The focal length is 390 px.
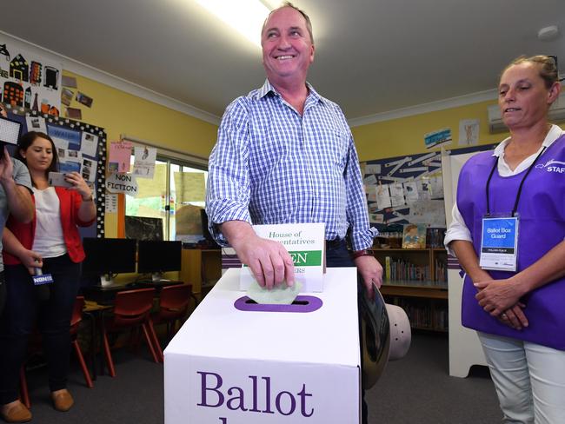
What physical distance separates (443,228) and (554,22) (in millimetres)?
2381

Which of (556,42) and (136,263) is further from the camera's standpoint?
(136,263)

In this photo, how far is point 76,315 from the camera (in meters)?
2.87

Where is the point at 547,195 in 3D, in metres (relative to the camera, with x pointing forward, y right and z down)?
(1.14, 0.77, -0.05)

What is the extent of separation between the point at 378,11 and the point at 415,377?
2.89 meters

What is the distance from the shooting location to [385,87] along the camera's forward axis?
14.6 ft

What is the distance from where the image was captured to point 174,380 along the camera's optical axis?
608 mm

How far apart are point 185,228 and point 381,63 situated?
2938mm

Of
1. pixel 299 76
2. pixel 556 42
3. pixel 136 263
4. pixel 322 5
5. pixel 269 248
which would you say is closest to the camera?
pixel 269 248

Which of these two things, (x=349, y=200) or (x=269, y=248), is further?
(x=349, y=200)

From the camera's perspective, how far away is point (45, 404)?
2607 millimetres

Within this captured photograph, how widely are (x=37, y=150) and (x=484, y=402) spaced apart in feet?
11.1

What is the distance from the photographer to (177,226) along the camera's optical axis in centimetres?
485

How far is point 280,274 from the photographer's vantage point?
67 cm

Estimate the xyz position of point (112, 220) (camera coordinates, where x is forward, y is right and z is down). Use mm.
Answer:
(4047, -1749, 85)

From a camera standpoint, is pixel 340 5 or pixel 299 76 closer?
pixel 299 76

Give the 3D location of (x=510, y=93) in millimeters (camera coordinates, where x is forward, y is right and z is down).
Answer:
(1297, 753, -391)

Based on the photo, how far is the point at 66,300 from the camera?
2502 mm

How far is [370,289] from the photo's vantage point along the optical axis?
0.90m

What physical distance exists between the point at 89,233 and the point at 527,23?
14.0 ft

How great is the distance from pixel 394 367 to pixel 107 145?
3495 mm

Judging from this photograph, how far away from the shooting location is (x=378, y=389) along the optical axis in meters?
2.93

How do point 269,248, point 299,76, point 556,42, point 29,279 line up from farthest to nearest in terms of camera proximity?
point 556,42, point 29,279, point 299,76, point 269,248
